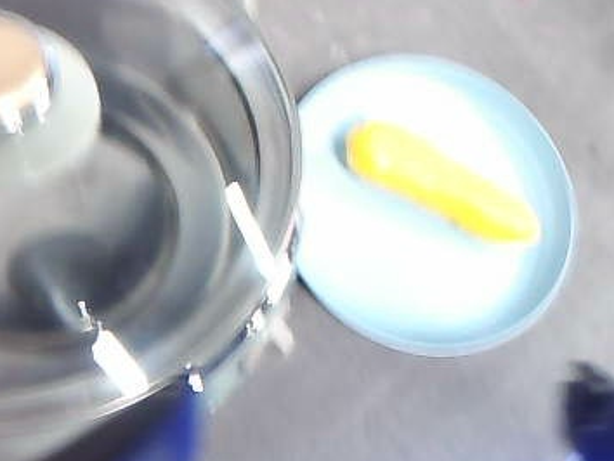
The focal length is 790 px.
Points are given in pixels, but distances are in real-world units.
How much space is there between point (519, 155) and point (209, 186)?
218 mm

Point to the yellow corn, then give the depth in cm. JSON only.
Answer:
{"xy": [441, 179], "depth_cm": 48.5}

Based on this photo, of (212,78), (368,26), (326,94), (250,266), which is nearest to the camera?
(250,266)

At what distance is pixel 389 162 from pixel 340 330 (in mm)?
107

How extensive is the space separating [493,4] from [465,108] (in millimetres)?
101

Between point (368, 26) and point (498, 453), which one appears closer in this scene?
point (498, 453)

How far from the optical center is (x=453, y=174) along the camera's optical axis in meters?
0.488

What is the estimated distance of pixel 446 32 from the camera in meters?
0.562

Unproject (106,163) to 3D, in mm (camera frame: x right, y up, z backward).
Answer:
(-107, 36, -439)

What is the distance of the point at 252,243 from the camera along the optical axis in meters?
0.352

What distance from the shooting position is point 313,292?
46.9 centimetres

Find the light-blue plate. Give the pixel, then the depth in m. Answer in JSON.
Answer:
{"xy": [389, 281], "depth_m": 0.485}

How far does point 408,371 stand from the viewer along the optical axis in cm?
47.2

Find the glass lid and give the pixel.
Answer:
(163, 90)

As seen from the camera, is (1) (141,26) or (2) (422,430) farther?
(2) (422,430)

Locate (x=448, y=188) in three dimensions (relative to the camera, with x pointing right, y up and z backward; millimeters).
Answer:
(88, 27, -485)

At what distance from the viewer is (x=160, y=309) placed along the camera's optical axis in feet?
1.355

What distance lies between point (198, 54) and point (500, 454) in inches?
11.30

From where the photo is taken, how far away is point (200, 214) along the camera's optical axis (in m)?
0.433

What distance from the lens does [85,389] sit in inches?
12.38
